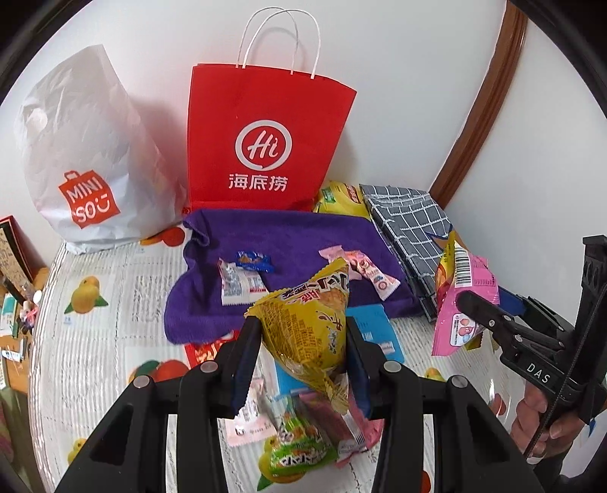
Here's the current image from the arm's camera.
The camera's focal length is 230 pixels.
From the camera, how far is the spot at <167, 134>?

0.323 m.

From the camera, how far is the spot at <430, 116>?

0.432 m.

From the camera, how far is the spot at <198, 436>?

0.043 m.

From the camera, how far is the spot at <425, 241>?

0.484 m.

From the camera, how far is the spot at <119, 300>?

0.250 m.

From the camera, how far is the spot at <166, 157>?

0.355 m.

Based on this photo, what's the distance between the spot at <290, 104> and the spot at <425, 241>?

0.411 m.

